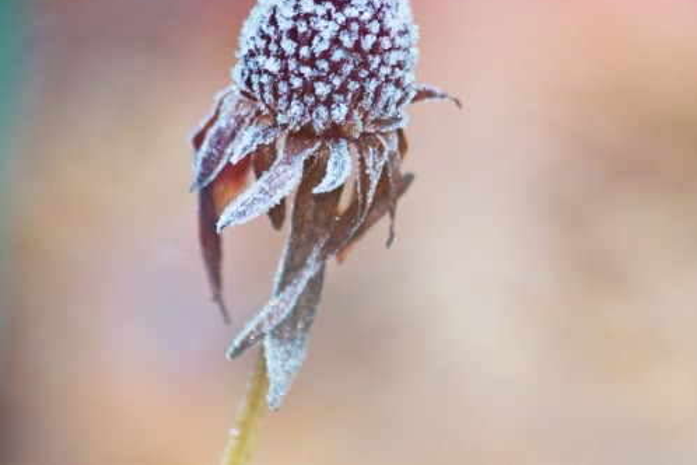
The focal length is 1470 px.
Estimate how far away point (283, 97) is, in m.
0.131
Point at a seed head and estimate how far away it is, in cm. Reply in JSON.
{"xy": [331, 46], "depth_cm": 13.3}
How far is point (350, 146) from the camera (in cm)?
13.3
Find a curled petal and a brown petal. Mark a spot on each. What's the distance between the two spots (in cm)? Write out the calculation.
Curled petal: pixel (209, 220), depth ~ 14.5 cm
Brown petal: pixel (296, 264), depth ~ 13.2 cm
Gap across the image ~ 1.1 cm
Depth gap = 14.5 - 13.2 = 1.3 cm
Total distance = sqrt(gap across the image**2 + depth gap**2) = sqrt(1.1**2 + 1.3**2) = 1.7 cm
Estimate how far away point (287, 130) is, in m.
0.132
